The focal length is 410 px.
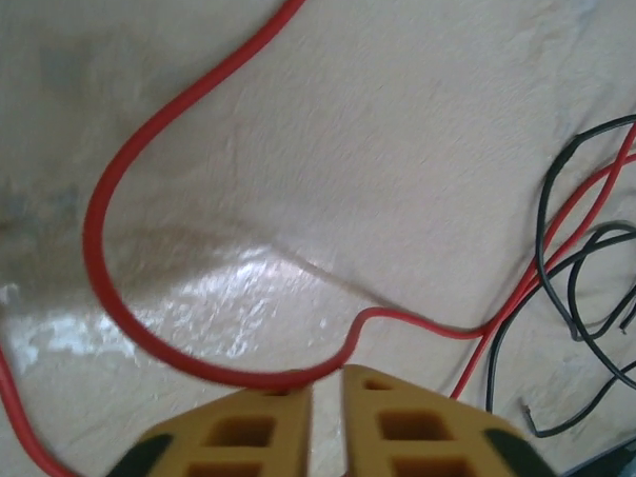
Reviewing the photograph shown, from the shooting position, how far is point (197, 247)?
107 millimetres

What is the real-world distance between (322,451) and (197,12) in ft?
0.530

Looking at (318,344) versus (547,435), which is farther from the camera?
(547,435)

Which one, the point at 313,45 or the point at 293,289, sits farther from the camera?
the point at 293,289

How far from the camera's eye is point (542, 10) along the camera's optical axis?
5.06 inches

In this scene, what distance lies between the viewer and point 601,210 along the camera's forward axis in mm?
197

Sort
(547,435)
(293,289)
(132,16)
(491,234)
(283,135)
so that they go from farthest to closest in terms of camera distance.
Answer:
(547,435) > (491,234) > (293,289) > (283,135) > (132,16)

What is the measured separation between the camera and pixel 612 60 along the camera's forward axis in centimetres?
15.5

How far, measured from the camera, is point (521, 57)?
133mm

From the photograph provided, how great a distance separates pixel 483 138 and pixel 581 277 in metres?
0.125

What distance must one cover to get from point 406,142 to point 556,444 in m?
0.298

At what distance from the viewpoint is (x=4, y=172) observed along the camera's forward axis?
81mm

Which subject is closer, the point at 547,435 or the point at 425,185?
the point at 425,185

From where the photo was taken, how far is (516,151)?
0.493 ft

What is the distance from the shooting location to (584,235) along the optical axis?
0.655ft

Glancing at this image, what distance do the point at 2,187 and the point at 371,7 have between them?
3.66 inches

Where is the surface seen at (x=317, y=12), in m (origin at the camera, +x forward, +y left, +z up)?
(0.097, 0.000, 0.054)

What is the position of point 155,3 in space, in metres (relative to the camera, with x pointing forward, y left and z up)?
(0.081, 0.033, 0.047)

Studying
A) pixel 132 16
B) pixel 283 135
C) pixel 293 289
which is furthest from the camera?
pixel 293 289

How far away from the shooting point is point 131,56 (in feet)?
0.273

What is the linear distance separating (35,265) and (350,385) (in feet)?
0.241

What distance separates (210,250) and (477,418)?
74 mm

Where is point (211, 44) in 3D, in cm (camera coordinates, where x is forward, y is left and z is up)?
(8.9, 2.3, 4.2)
